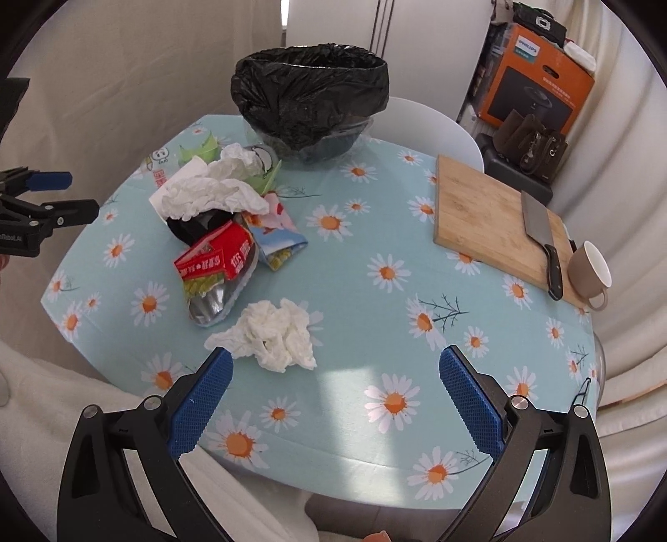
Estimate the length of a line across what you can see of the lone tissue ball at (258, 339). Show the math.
Actual size ≈ 6.1 cm
Edge pixels: (255, 302), (261, 367)
Size in pixels = sqrt((261 - 255)^2 + (367 - 302)^2) = 65 px
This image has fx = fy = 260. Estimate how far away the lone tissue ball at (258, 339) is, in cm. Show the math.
Distance from the camera = focal length * actual size / size in pixels = 260 * 6.1 / 65 = 24.4 cm
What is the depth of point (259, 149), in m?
0.316
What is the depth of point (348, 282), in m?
0.302
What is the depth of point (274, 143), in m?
0.345
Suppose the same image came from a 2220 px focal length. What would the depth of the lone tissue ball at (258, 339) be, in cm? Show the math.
Distance from the camera = focal length * actual size / size in pixels = 2220 * 6.1 / 65 = 208.3 cm
